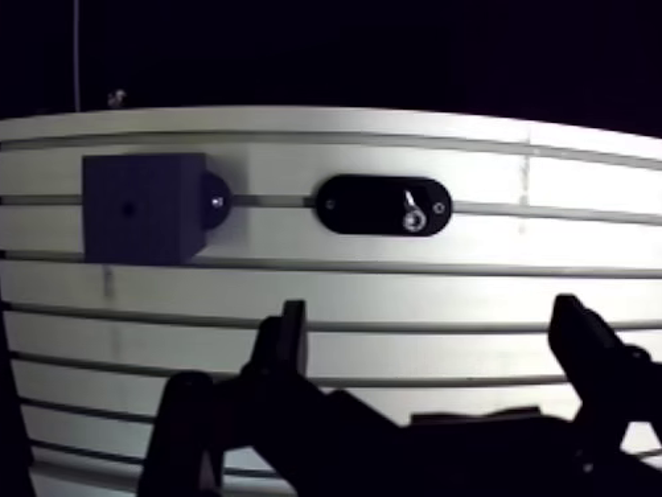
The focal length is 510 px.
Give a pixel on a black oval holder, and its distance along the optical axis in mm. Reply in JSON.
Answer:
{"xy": [366, 205], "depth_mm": 380}

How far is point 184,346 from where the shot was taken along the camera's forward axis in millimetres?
413

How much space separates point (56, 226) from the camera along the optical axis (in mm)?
396

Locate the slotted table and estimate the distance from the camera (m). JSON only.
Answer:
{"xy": [445, 298], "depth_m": 0.403}

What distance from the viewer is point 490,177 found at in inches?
15.19

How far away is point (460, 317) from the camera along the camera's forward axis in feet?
1.332

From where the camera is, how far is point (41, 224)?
396 millimetres

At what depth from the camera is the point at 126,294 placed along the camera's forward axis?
1.332ft

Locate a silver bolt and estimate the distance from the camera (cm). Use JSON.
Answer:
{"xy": [412, 213], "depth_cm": 37.7}

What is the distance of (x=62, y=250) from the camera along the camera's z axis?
40.0 centimetres

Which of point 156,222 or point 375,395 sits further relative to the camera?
point 375,395

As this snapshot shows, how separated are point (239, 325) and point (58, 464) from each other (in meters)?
0.266

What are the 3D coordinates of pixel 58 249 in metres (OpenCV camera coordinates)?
(-0.239, 0.000, 0.399)

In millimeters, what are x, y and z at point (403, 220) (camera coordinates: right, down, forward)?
(54, -21, 379)

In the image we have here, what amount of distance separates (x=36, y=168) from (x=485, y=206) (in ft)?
1.263

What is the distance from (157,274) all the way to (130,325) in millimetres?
55

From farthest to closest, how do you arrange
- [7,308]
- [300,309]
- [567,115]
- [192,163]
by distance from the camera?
[7,308]
[567,115]
[192,163]
[300,309]

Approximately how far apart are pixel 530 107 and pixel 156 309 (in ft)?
1.151

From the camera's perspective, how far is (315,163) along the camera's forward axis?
1.267ft

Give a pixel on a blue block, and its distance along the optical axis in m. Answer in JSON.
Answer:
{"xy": [142, 206], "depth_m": 0.322}

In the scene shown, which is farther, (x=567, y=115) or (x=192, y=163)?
(x=567, y=115)
